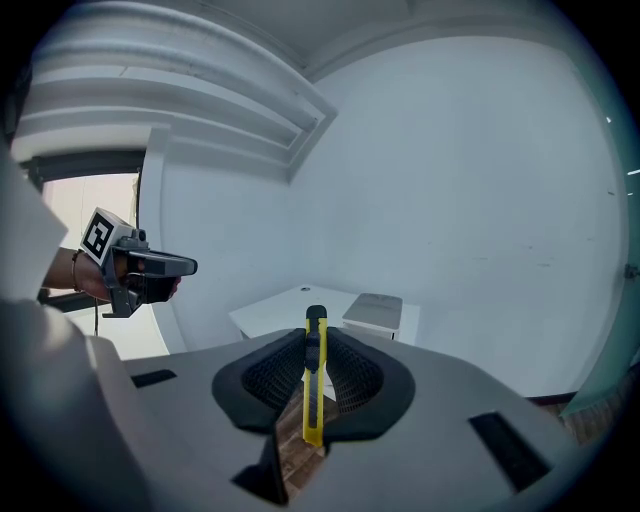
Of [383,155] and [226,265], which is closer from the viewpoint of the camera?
[383,155]

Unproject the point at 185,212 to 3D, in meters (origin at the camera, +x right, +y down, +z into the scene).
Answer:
(-0.749, -0.230, 0.672)

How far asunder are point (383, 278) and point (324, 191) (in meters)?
0.70

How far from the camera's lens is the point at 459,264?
58.4cm

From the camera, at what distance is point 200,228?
29.33 inches

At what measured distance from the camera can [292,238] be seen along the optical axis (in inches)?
50.39

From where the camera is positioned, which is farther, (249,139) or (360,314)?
(249,139)

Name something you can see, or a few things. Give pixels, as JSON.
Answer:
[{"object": "utility knife", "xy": [311, 384]}]

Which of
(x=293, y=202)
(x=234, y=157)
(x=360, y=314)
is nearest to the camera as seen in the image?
(x=360, y=314)

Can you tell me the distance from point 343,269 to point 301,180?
0.77 meters

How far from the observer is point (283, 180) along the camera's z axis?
118.5 centimetres

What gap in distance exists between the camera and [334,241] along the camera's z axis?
1.02 m

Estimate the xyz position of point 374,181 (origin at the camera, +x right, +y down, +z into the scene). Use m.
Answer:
(0.323, -0.417, 0.801)

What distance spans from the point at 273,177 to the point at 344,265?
880 mm

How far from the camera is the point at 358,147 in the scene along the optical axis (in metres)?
0.82

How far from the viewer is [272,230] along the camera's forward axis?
3.717 ft

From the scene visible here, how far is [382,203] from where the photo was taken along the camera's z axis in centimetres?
79.3

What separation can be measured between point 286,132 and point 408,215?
45.60 inches
